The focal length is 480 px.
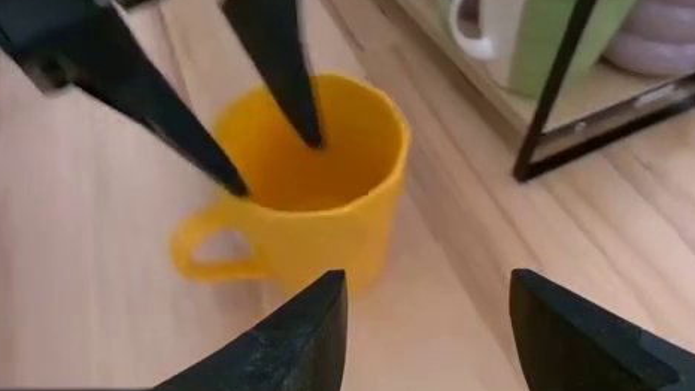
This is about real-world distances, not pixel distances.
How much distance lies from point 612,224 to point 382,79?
0.203m

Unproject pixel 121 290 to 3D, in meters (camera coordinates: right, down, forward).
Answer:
(-0.129, 0.055, 0.287)

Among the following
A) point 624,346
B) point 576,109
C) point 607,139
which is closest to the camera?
point 624,346

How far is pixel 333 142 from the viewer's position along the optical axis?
0.258 meters

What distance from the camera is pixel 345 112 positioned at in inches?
9.60

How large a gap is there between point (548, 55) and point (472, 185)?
9.8 centimetres

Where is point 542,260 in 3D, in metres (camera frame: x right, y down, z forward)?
(0.119, 0.040, 0.284)

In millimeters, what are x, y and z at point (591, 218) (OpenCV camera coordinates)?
(159, 15, 300)

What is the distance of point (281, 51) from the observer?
180 millimetres

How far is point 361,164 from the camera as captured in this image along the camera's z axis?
0.263m

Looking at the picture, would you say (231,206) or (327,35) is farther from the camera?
(327,35)

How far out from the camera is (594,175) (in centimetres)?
32.1

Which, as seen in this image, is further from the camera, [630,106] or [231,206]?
[630,106]

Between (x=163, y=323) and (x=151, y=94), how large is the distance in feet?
0.515

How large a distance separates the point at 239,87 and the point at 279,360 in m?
0.350

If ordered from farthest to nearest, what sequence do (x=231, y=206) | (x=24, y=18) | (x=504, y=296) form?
(x=504, y=296) > (x=231, y=206) > (x=24, y=18)

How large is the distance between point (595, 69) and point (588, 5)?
0.380 ft

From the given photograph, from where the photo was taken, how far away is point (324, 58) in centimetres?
40.8

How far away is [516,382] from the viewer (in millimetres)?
242

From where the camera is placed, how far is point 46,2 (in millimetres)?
140

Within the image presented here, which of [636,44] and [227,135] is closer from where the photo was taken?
[227,135]

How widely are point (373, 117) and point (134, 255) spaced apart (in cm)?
17.1

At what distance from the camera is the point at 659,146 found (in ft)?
1.091
